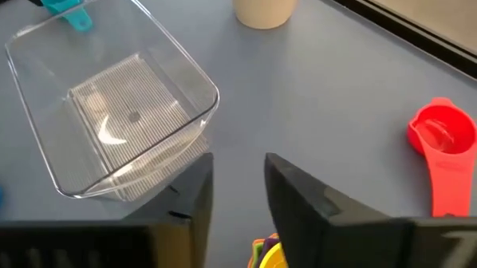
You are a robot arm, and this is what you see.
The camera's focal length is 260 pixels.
**Tell me the distance from the viewpoint to the red cup seen at (442, 128). Answer in cm.**
Approx. 29.4 centimeters.

**So is the red cup seen at (442, 128) left of the fingers, or right of them?**
Right.

